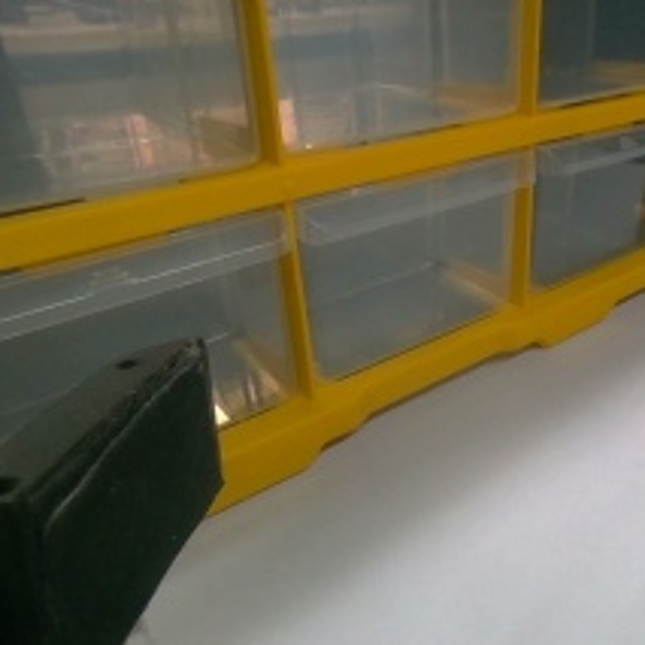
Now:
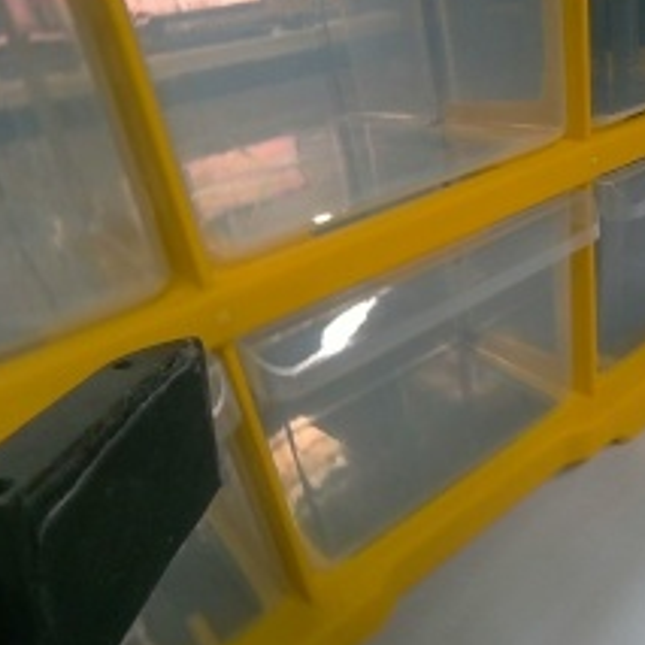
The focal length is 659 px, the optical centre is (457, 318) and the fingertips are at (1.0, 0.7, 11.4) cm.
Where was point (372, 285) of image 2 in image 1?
[381, 186]
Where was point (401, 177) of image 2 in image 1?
[403, 122]
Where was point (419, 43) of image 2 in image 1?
[425, 36]
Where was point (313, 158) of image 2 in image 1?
[339, 112]
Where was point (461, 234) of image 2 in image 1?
[441, 163]
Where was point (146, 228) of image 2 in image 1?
[250, 124]
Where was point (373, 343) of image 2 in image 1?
[378, 221]
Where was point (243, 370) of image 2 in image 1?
[294, 221]
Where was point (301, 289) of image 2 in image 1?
[338, 177]
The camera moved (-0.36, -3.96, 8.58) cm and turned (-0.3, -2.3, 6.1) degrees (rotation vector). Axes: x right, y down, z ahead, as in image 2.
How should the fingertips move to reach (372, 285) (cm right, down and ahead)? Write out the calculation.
In image 1: (381, 186)
Lens distortion: small
Without the rotation = (381, 186) rotated by (0.3, 2.3, -6.1) degrees = (394, 190)
Shift in y = 190 − 285 = -95 px
Pixels from centre = 190 − 318 = -128 px
Depth = (focal length × move down − pixels from centre × move ahead) / shift = (659 × (-3.96) − (-128) × 8.58) / (-95) = (-2609.64 − (-1098.24)) / (-95) = -1511.4 / (-95) = 15.9 cm
Right of the camera = (x − centre x) × depth / focal length = (372 − 457) × 15.9 / 659 = -2.1 cm
Down from the camera = (y − centre y) × depth / focal length = (285 − 318) × 15.9 / 659 = -0.8 cm
Offset = (right, down, depth) − fingertips = (-2.1, -0.8, 15.9) − (1.0, 0.7, 11.4) = (-3.1, -1.5, 4.5) cm
Between the fingers? no
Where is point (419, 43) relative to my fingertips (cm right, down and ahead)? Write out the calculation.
In image 1: (425, 36)
Lens distortion: small
Without the rotation = (425, 36) rotated by (0.3, 2.3, -6.1) degrees = (421, 36)
Shift in y = 36 − 43 = -7 px, too small to triangulate
Estimated depth ≈ 16.2 cm
Right of the camera = (x − centre x) × depth / focal length = (419 − 457) × 16.2 / 659 = -0.9 cm
Down from the camera = (y − centre y) × depth / focal length = (43 − 318) × 16.2 / 659 = -6.8 cm
Offset = (right, down, depth) − fingertips = (-0.9, -6.8, 16.2) − (1.0, 0.7, 11.4) = (-1.9, -7.5, 4.8) cm
Between the fingers? no
